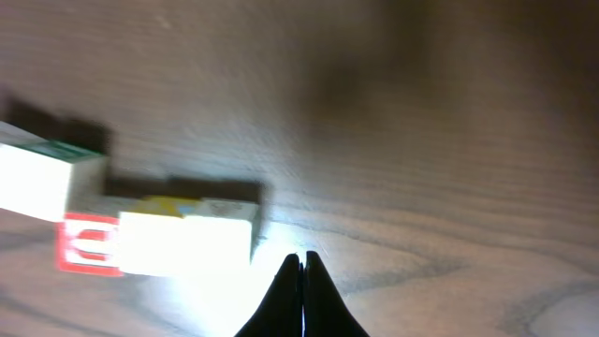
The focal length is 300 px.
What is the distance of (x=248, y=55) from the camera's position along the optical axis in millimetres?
156

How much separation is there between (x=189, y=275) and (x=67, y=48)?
0.454 ft

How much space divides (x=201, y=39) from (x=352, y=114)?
8.7cm

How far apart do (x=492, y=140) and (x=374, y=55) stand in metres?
0.079

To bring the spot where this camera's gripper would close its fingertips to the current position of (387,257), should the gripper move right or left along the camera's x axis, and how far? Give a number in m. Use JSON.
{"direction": "right", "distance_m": 0.052}

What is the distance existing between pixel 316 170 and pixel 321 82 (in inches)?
1.83

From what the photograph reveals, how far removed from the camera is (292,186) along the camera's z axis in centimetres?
16.7

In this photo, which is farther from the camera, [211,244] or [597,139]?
[597,139]

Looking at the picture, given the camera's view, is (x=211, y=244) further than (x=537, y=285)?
No

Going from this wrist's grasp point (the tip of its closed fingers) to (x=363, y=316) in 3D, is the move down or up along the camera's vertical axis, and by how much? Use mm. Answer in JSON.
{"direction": "down", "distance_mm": 54}

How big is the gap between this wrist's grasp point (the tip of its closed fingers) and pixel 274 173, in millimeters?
78

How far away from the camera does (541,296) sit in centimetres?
17.7

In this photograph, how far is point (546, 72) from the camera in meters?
0.157

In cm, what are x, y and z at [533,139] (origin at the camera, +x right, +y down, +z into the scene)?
(12.8, -1.5, 16.2)

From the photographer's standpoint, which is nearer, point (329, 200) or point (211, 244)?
point (211, 244)

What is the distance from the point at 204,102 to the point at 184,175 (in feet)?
0.135

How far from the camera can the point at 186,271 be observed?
145 mm

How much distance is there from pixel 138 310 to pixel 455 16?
240 millimetres

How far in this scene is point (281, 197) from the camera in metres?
0.168

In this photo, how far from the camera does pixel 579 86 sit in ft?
0.518

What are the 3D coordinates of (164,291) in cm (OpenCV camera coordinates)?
(-7.8, 7.3, 17.8)

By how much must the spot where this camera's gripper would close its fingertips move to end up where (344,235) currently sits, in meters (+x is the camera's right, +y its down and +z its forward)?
(0.027, 0.004, 0.077)

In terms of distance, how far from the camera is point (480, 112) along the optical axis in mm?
160

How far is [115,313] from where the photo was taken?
18.0 cm

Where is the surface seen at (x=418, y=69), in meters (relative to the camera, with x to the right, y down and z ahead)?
(0.063, -0.051, 0.157)
